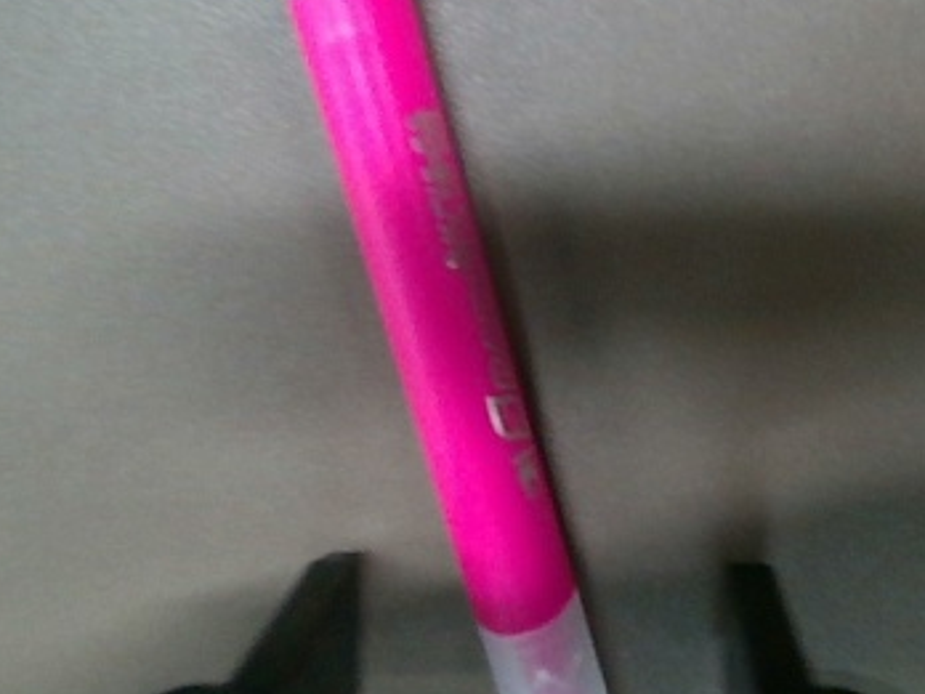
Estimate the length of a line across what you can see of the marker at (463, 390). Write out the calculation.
Actual span ~ 1.5 cm
Endpoints: (409, 407), (516, 375)
Span in pixels = sqrt((516 - 409)**2 + (407 - 375)**2) = 112 px
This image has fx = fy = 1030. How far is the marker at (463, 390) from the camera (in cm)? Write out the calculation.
Distance from the camera = focal length * actual span / span in pixels = 1030 * 1.5 / 112 = 13.8 cm
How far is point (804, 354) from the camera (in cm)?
14.9
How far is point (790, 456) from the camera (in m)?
0.152
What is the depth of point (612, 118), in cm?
14.4
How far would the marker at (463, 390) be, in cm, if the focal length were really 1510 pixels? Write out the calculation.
Distance from the camera = focal length * actual span / span in pixels = 1510 * 1.5 / 112 = 20.2 cm
